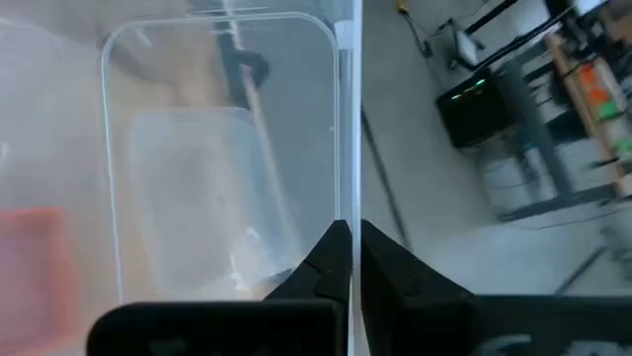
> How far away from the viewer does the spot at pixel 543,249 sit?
294.5 centimetres
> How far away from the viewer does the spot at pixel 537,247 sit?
288.7 centimetres
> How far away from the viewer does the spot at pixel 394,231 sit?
199.6 centimetres
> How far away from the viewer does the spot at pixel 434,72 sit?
307.9 centimetres
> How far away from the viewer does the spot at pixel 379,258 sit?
7.6 centimetres
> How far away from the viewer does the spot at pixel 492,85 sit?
262.9 centimetres
